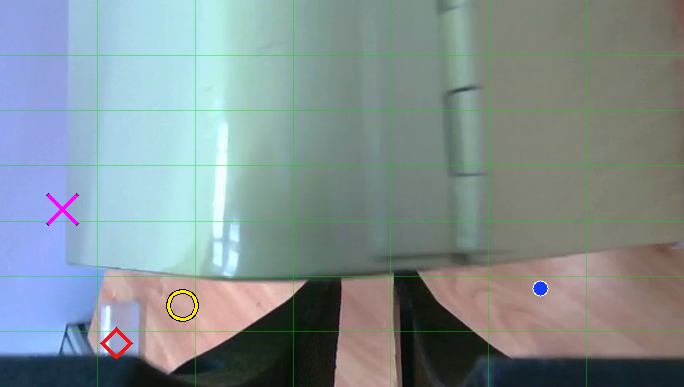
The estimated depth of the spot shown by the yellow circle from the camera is 48cm.
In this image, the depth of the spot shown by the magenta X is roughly 60cm.
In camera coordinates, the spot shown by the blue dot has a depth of 23cm.
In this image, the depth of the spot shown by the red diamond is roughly 52cm.
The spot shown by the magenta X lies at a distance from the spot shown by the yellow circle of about 22cm.
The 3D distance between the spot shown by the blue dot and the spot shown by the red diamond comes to 44cm.
